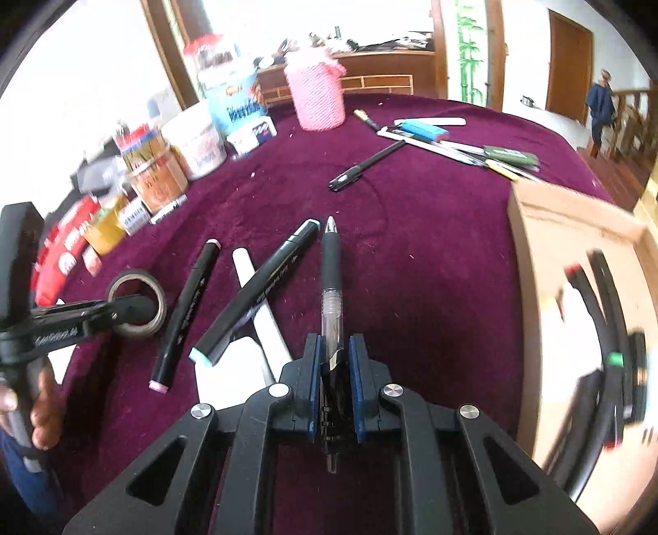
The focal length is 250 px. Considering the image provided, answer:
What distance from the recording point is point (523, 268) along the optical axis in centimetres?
14.1

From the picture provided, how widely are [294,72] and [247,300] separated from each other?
0.346 m

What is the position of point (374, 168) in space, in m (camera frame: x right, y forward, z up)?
(0.051, 0.271, 0.127)

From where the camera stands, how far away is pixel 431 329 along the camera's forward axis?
0.496ft

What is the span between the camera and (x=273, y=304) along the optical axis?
184mm

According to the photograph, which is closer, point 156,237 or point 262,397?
point 262,397

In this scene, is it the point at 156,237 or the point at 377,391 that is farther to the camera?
the point at 156,237

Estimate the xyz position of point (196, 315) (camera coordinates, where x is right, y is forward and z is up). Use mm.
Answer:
(-114, 191, -31)

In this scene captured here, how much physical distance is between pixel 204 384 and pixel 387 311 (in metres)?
0.126

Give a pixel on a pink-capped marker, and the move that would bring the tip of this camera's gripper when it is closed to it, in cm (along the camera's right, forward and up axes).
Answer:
(185,317), offset (-11.9, 5.1, 0.4)

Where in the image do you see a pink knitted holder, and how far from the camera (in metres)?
[317, 95], 0.312 metres

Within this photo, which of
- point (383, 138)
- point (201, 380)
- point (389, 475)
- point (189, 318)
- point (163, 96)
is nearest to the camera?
point (389, 475)

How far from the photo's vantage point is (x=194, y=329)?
0.183 meters

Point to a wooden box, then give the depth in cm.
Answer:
(531, 247), 12.7 cm

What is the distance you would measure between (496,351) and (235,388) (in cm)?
16.0

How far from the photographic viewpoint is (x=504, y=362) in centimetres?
12.6

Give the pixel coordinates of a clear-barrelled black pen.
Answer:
(331, 313)

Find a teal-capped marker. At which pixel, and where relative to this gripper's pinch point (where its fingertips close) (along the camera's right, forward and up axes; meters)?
[255,292], offset (-0.051, 0.034, 0.027)

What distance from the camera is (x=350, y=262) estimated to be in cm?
19.5

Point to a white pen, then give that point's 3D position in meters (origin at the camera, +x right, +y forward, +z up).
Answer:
(263,313), at (-0.045, 0.166, -0.024)

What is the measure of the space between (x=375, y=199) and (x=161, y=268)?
0.797 ft

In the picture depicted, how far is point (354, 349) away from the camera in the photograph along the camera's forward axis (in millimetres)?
106

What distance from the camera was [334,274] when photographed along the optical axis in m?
0.141
